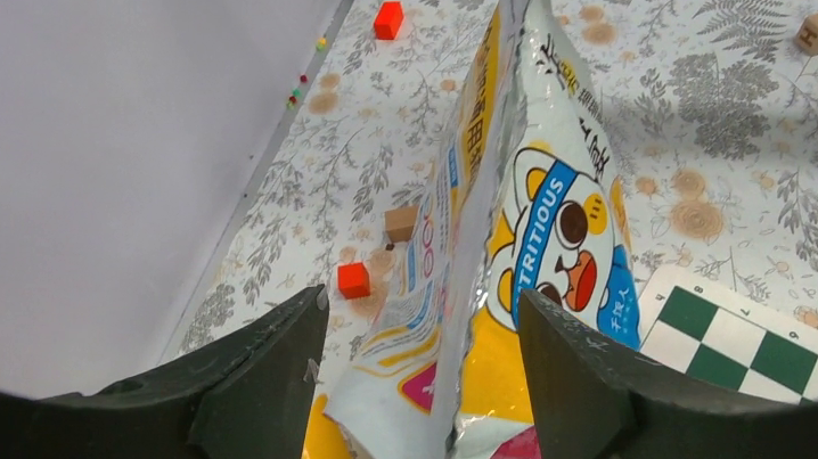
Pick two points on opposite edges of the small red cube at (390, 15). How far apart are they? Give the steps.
Physical span ≈ 5.6 cm
Opposite edges: (382, 38), (396, 1)
Span in pixels = √((396 − 382)² + (38 − 1)²) = 40 px
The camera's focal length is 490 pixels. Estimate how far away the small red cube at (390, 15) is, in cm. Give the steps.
Depth = focal length × physical span / span in pixels = 490 × 5.6 / 40 = 68.6 cm
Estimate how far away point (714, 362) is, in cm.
38.5
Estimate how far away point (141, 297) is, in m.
0.470
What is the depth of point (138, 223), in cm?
45.6
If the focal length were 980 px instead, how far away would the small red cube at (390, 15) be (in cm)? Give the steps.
Depth = focal length × physical span / span in pixels = 980 × 5.6 / 40 = 137.2 cm
